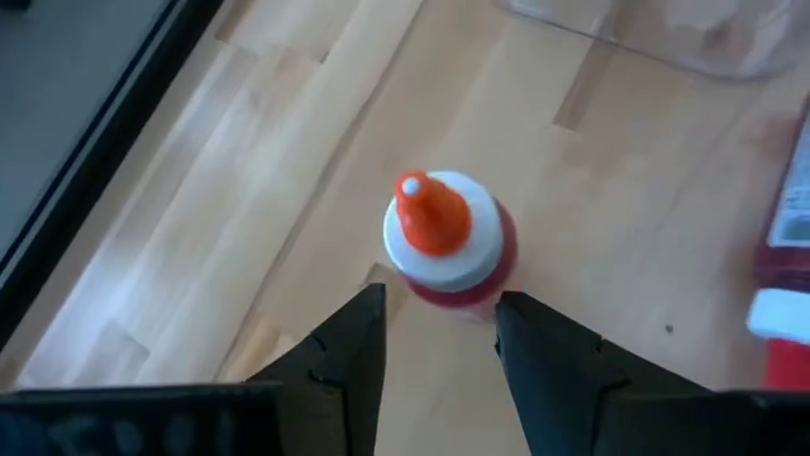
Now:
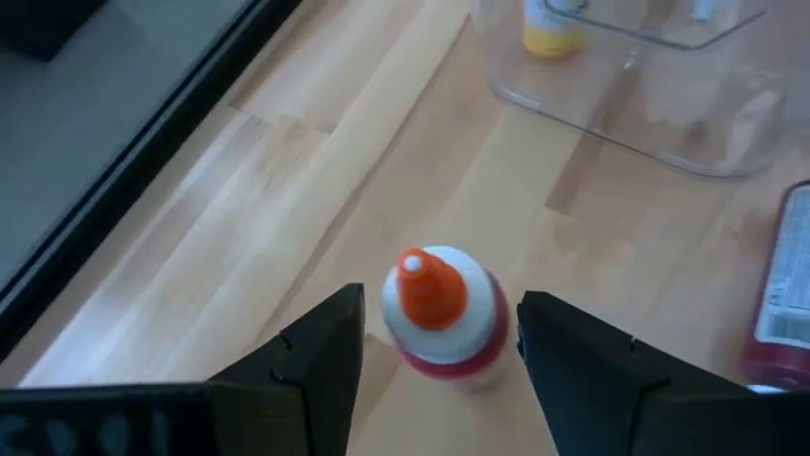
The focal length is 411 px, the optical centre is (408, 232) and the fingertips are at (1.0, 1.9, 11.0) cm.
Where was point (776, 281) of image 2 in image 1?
[794, 184]
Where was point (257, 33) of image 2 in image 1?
out of view
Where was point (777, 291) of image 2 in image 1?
[795, 195]
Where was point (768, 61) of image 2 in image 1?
out of view
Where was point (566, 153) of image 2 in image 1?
[575, 64]
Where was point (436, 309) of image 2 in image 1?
[438, 235]
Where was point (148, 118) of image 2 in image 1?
[132, 56]
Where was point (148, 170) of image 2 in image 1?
[142, 110]
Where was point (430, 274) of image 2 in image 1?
[432, 199]
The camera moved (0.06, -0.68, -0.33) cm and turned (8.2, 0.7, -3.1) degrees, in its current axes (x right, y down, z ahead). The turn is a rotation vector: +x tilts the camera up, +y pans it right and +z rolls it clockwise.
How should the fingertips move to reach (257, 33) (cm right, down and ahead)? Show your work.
Same point in image 1: out of view, so can't triangulate
Depth by eye ~ 29.0 cm
Right of the camera ~ -10.8 cm
Down from the camera ~ -14.1 cm
Offset = (right, down, depth) - fingertips = (-10.8, -14.1, 29.0) - (1.0, 1.9, 11.0) = (-11.8, -16.0, 18.0) cm
Between the fingers? no
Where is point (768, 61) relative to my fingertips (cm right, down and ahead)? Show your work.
Same point in image 1: out of view, so can't triangulate
Depth by eye ~ 20.2 cm
Right of the camera ~ 17.9 cm
Down from the camera ~ -8.5 cm
Offset = (right, down, depth) - fingertips = (17.9, -8.5, 20.2) - (1.0, 1.9, 11.0) = (16.9, -10.4, 9.2) cm
Between the fingers? no
